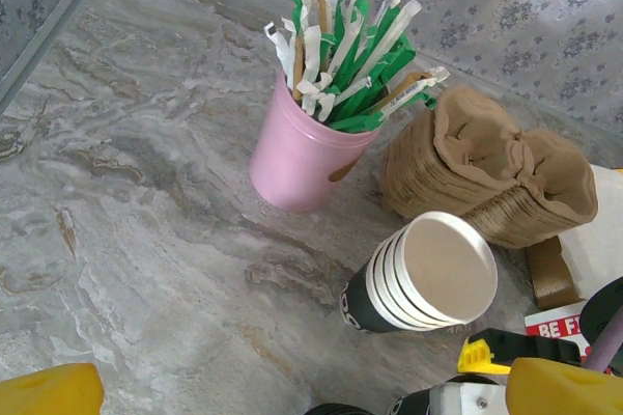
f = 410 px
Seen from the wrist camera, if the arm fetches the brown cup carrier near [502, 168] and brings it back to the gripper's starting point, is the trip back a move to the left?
yes

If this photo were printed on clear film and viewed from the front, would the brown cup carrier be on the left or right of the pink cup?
right

